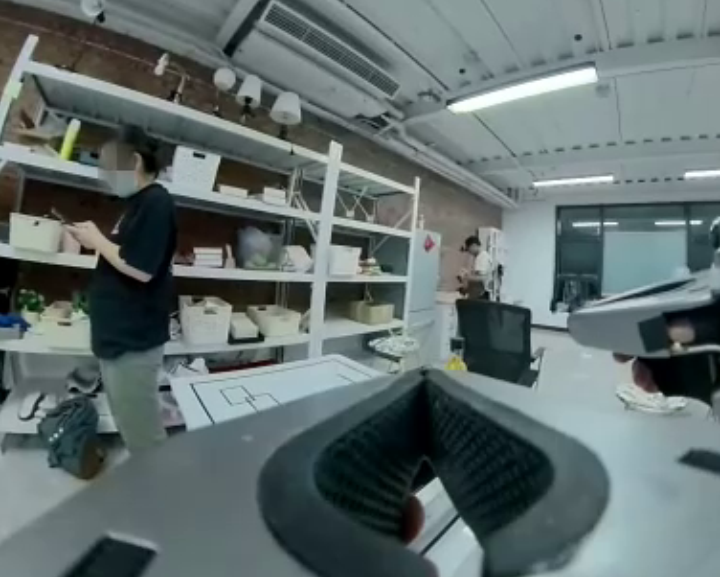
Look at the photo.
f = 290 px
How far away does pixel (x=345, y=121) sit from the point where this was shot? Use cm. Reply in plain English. From where the picture was taken, pixel (x=345, y=121) is about 260.8 centimetres away.
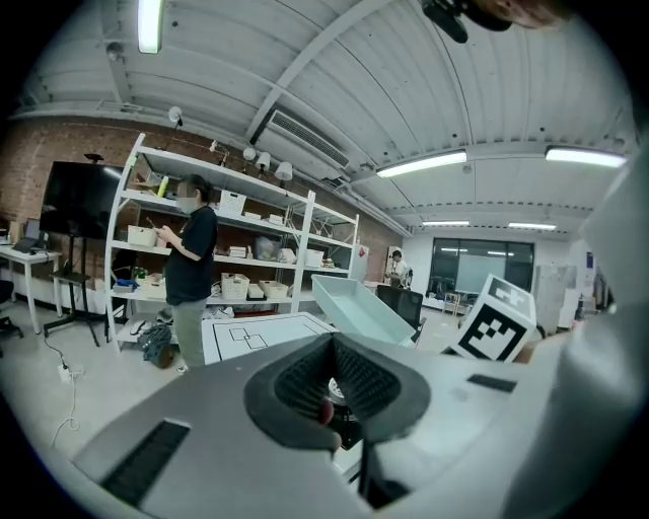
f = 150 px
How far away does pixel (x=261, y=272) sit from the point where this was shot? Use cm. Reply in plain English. From where the picture was taken, pixel (x=261, y=272) is about 216.8 centimetres away.
